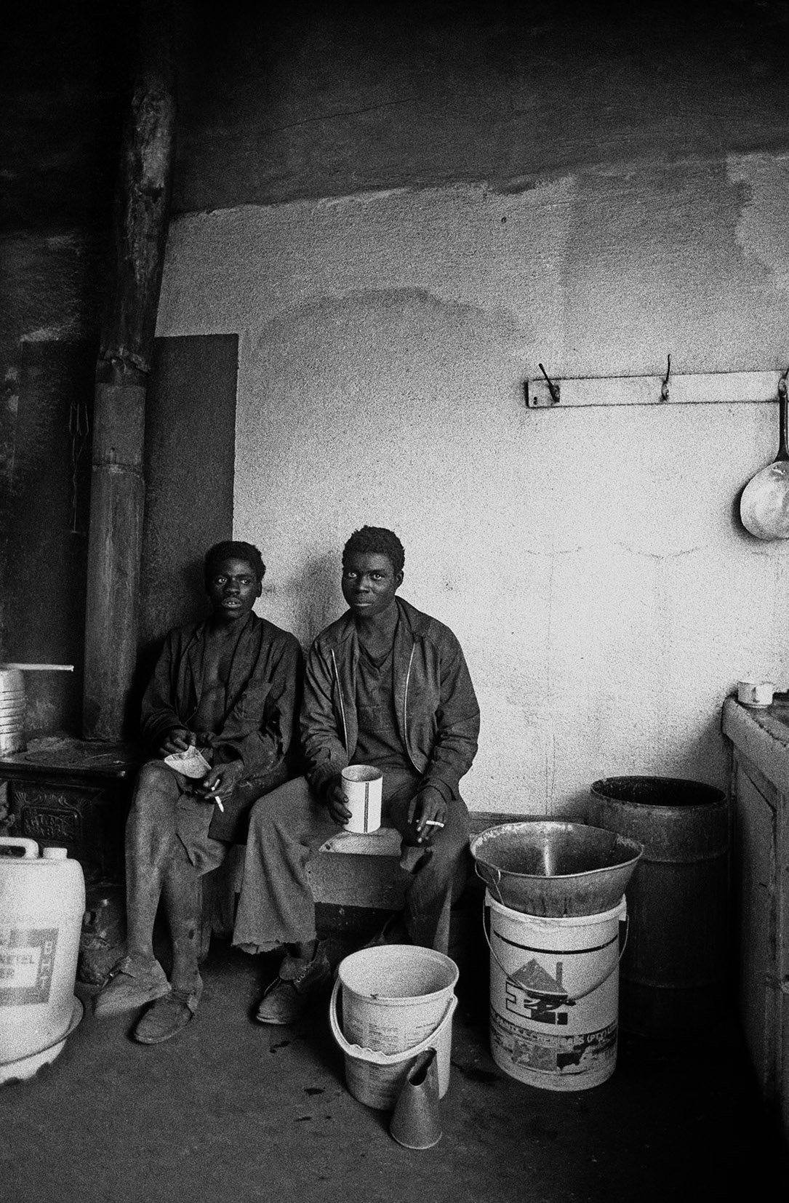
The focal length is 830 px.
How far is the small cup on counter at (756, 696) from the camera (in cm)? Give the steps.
Edge pixels: (736, 693), (773, 695)
Real size ≈ 14.6 cm
Apparent size = √((773 - 736)² + (695 - 693)²) = 37 px
Depth = focal length × real size / apparent size = 830 × 14.6 / 37 = 327.5 cm
